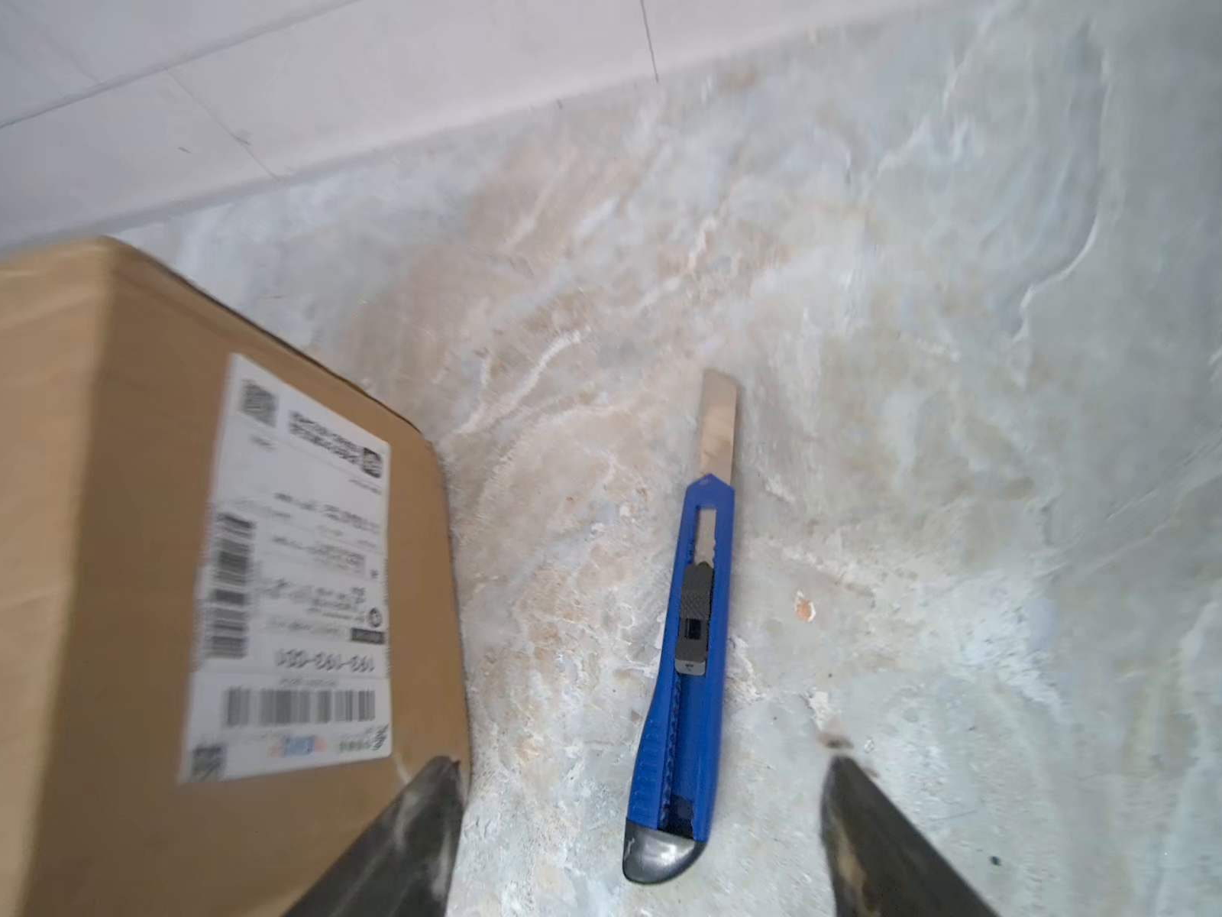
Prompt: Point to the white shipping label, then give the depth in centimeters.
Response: <296, 571>, 18.1 centimeters

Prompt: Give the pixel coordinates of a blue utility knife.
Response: <690, 635>

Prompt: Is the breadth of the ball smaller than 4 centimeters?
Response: Can't see any ball

